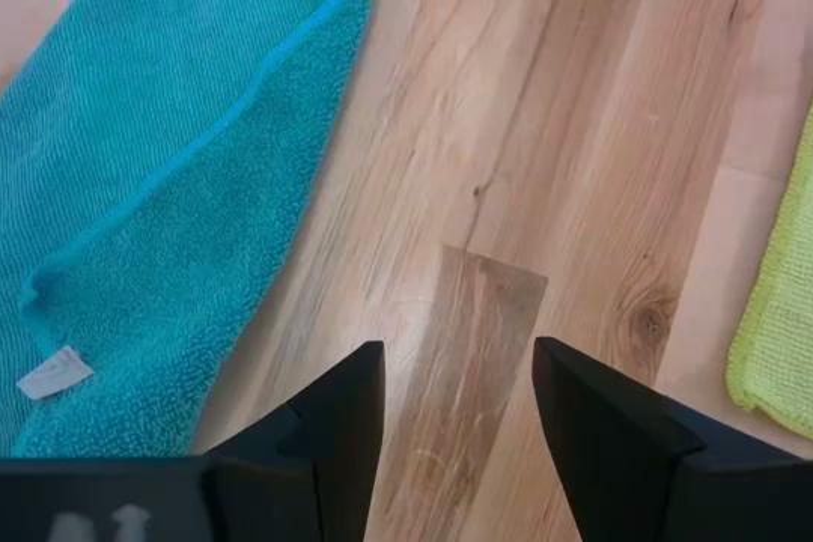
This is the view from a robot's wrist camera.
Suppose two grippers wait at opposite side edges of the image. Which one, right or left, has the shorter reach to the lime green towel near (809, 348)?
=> right
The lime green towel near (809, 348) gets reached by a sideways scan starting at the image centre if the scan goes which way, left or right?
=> right
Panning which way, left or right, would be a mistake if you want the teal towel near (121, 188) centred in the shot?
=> right
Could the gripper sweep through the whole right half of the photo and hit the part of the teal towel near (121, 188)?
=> no
